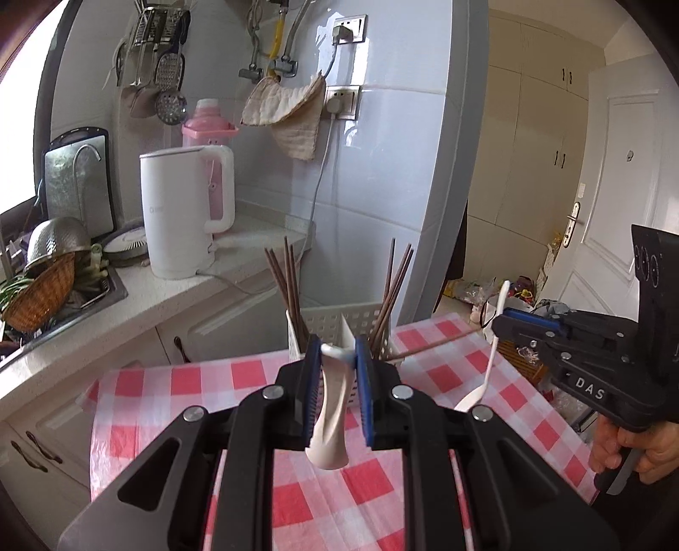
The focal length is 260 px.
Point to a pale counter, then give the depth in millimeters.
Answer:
(238, 237), 647 millimeters

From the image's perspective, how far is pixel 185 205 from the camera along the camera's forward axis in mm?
403

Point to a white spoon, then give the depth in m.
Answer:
(331, 407), 0.113 m

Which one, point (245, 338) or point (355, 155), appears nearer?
point (355, 155)

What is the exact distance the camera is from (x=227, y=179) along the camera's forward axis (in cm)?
42.3

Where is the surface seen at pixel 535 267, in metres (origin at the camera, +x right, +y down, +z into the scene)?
(1.732, -0.104, 1.828)

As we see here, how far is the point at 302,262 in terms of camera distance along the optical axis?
30.11 inches

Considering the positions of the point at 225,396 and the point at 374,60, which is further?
the point at 374,60

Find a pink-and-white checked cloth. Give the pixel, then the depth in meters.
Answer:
(203,381), 0.368 meters

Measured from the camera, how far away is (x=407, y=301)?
2.152 feet

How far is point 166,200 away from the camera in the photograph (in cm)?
37.4

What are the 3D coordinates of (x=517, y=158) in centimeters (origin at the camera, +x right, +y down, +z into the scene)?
(145.3, -98.0, 160.3)

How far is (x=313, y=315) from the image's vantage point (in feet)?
1.146

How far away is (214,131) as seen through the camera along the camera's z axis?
46.9cm

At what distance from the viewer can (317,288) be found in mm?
771

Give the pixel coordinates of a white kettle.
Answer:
(183, 211)

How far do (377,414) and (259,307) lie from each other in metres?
0.633

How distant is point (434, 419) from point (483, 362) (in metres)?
0.521

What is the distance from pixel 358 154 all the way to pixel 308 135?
0.126 m

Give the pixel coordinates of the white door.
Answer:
(611,237)

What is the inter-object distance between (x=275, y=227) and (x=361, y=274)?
284mm

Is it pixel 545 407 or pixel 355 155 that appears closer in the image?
pixel 545 407
